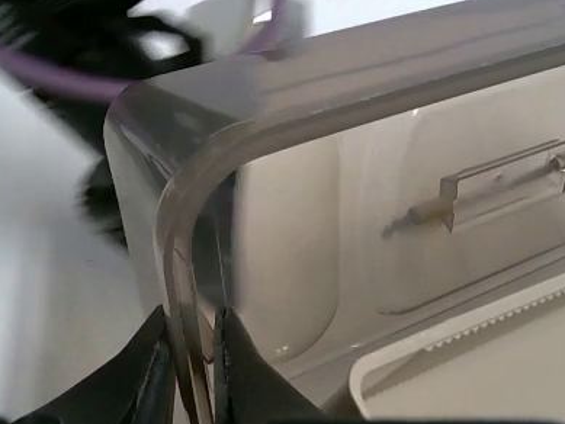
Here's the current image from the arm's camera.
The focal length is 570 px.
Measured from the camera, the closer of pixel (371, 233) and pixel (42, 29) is pixel (42, 29).
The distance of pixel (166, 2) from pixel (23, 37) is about 324 millimetres.
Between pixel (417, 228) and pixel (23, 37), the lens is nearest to pixel (23, 37).
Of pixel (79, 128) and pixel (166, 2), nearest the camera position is pixel (79, 128).
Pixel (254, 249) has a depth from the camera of 233 millimetres.
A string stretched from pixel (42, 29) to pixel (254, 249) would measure 123 millimetres.
